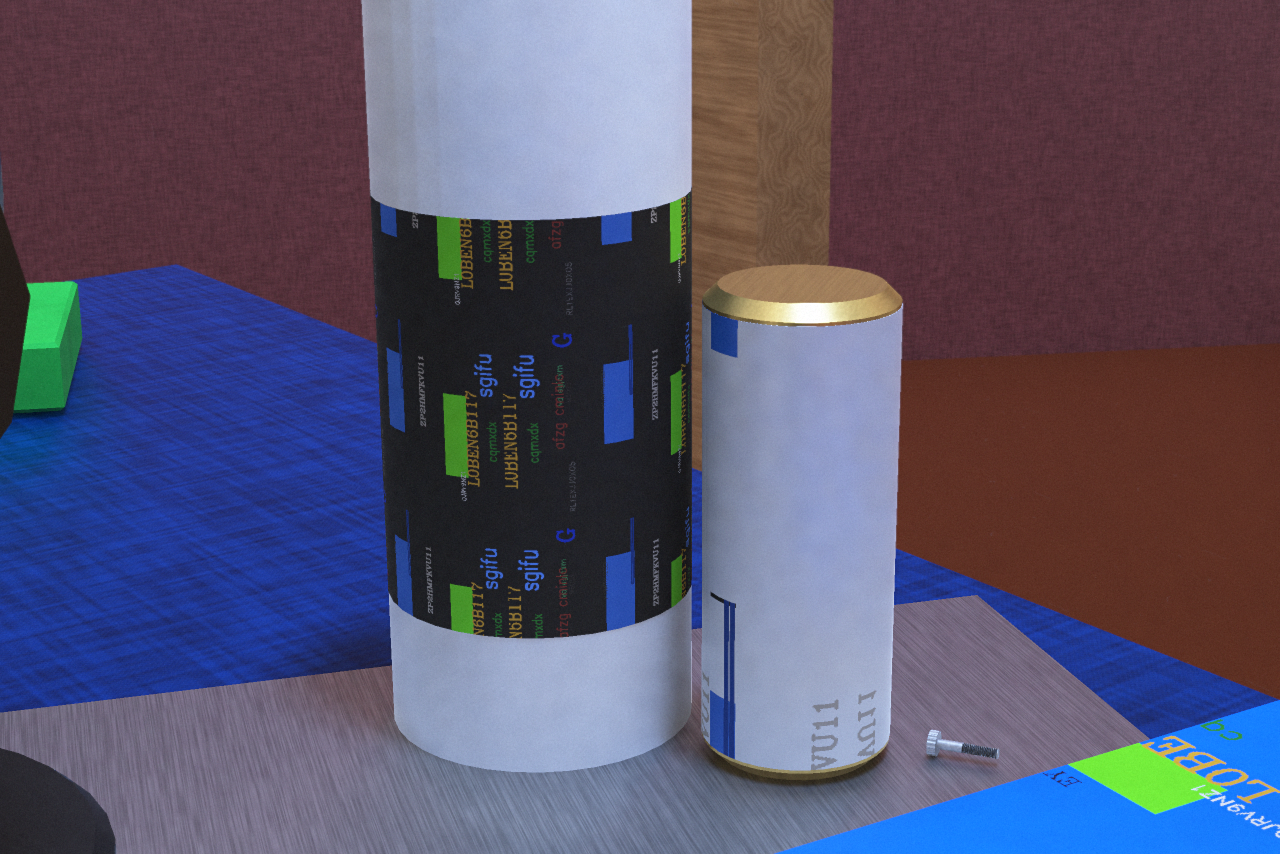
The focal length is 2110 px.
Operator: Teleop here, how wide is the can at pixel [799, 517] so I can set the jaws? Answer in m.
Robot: 0.052
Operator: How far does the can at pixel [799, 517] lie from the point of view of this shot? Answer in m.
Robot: 0.551
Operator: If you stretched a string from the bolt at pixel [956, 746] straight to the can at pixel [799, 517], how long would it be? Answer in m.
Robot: 0.088
